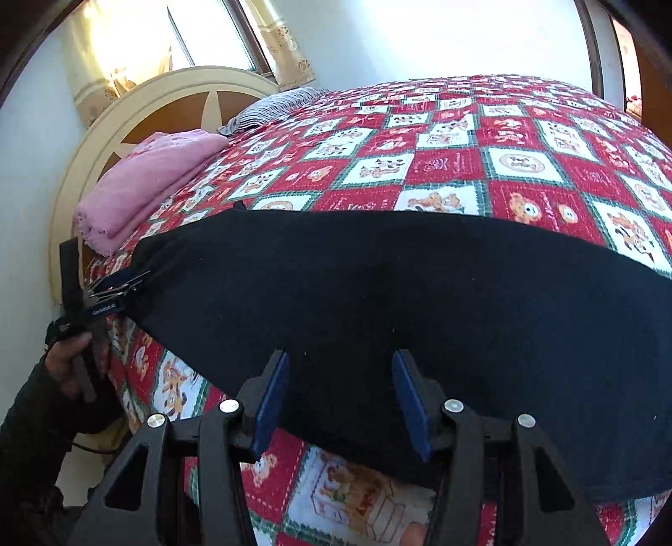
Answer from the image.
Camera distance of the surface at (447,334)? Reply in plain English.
I'd estimate 12.2 centimetres.
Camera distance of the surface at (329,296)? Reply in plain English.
I'd estimate 15.9 centimetres.
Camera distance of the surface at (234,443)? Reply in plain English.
I'd estimate 6.2 centimetres.
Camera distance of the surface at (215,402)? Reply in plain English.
I'd estimate 15.5 centimetres.
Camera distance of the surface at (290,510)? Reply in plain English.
I'd estimate 10.0 centimetres.
